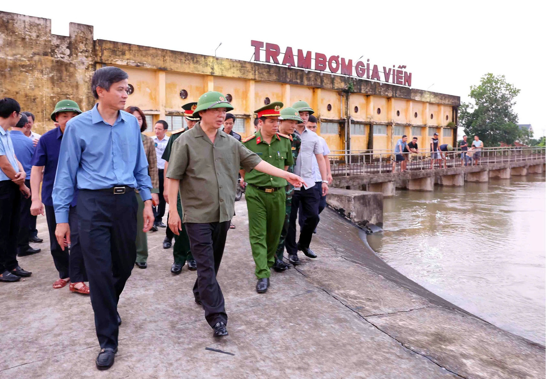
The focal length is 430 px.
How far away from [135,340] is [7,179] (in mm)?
2400

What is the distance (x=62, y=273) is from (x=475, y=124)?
146 ft

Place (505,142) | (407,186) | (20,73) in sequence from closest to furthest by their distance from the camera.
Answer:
1. (20,73)
2. (407,186)
3. (505,142)

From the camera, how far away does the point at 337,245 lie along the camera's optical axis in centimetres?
675

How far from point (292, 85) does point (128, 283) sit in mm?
18944

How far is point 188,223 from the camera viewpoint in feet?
10.6

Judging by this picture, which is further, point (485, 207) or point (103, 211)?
point (485, 207)

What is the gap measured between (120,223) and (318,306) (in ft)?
6.21

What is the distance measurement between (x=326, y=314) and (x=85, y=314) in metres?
1.98

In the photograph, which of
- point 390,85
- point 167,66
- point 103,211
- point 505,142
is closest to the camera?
point 103,211

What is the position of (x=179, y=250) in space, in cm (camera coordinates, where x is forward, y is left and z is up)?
(463, 101, -66)

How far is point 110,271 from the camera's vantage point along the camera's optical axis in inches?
107

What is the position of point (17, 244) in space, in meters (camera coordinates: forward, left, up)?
(5.17, 3.09, -0.67)

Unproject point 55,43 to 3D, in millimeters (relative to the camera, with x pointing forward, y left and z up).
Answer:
(14148, 7224, 4830)

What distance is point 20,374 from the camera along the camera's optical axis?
2570 millimetres

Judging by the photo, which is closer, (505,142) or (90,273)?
(90,273)

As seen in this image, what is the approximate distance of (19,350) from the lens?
113 inches

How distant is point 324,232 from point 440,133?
90.6ft

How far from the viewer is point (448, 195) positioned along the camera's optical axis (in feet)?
63.9

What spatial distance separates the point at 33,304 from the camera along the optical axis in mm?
3691

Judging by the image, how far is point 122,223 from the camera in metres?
2.76

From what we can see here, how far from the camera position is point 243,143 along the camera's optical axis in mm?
4641

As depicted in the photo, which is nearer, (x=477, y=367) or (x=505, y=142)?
(x=477, y=367)
